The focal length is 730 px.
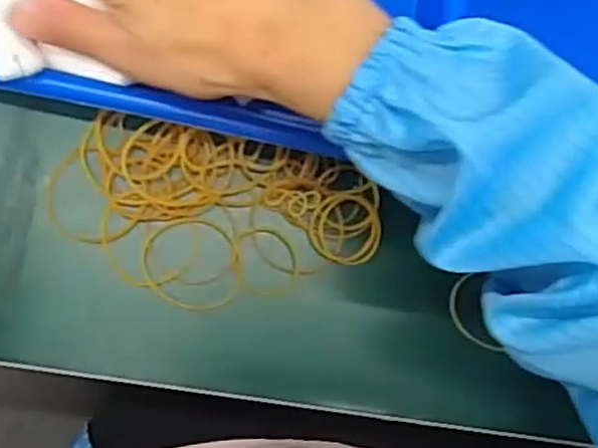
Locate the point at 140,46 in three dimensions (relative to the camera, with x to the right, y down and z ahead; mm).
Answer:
(-63, -70, 287)

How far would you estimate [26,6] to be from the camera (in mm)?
305

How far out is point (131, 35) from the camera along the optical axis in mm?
287

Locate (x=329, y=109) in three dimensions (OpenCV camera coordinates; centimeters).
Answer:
(1.1, -4.2, 26.9)

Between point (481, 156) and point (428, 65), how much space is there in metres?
0.048

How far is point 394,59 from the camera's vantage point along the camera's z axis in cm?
26.5

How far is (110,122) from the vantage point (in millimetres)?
349

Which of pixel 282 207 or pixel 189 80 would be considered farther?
pixel 282 207

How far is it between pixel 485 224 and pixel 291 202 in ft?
0.384

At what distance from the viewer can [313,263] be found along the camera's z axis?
0.356m

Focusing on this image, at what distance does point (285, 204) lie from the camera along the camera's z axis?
352 millimetres

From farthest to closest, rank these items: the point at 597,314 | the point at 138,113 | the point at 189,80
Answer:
the point at 138,113 → the point at 189,80 → the point at 597,314

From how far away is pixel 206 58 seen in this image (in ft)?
0.924

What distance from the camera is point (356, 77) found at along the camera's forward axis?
26.1 cm

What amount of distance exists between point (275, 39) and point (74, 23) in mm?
87

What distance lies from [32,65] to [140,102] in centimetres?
4.9

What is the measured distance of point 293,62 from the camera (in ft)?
0.881

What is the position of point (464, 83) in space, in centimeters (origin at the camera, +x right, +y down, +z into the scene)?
(6.1, -5.1, 26.7)

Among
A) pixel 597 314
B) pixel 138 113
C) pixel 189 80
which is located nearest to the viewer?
pixel 597 314

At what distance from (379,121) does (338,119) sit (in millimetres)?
18

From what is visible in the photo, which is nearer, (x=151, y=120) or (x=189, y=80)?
(x=189, y=80)

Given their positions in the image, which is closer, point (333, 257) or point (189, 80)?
point (189, 80)

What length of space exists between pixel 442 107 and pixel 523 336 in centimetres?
8.8
